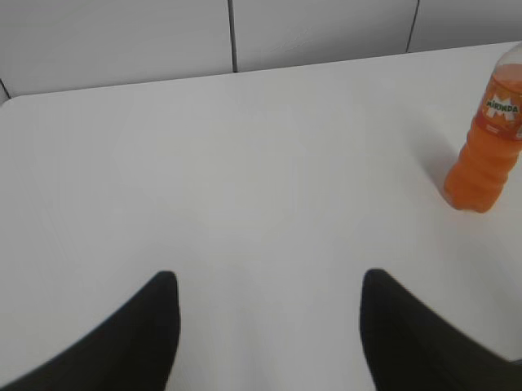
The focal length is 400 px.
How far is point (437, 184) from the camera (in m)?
0.514
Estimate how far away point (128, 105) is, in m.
0.650
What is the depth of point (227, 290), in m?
0.403
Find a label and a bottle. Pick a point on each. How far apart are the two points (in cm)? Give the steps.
Label: pixel (499, 116), depth ≈ 40.5 cm
Bottle: pixel (474, 183), depth ≈ 46.5 cm
Gap in the image plane ≈ 6.8 cm
Depth gap = 46.5 − 40.5 = 6.0 cm
Total distance = √(gap in the image plane² + depth gap²) = √(6.8² + 6.0²) = 9.1 cm
